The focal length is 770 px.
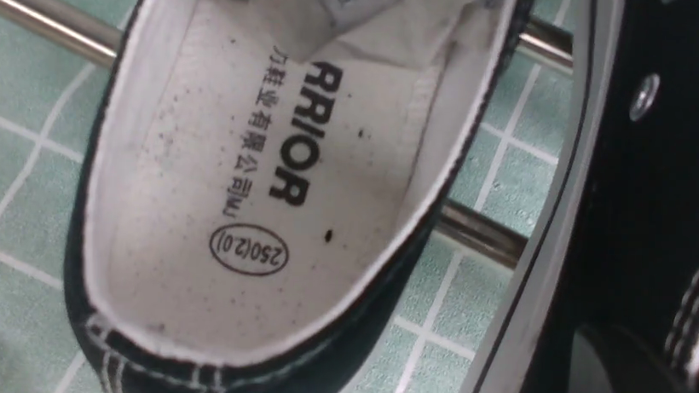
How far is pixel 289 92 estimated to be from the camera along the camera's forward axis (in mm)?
180

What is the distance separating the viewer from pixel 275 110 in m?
0.178

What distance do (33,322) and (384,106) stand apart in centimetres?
14.0

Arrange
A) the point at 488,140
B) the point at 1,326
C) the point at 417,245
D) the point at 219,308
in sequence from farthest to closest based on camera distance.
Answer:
the point at 488,140 → the point at 1,326 → the point at 219,308 → the point at 417,245

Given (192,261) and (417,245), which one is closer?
(417,245)

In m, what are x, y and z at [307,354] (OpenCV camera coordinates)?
(-0.006, 0.022, 0.108)

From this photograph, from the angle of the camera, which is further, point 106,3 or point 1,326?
point 106,3

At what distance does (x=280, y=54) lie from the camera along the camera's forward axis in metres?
0.181

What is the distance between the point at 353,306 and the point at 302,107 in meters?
0.075

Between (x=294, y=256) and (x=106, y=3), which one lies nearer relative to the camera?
(x=294, y=256)

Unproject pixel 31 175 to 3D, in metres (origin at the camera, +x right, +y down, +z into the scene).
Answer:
(-0.108, -0.007, 0.259)

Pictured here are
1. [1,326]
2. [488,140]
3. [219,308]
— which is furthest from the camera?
[488,140]

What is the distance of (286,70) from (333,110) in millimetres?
15

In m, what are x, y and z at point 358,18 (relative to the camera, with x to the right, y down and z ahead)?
(0.002, -0.039, 0.170)

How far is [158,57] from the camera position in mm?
157

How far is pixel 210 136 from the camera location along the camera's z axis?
6.82 inches

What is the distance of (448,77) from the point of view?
0.172 metres

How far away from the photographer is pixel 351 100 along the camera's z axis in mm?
180

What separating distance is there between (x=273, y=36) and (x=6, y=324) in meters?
0.134

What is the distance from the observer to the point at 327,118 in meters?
0.178

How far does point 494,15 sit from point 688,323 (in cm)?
6.7

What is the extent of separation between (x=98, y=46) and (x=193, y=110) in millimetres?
50

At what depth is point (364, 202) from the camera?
17.3cm
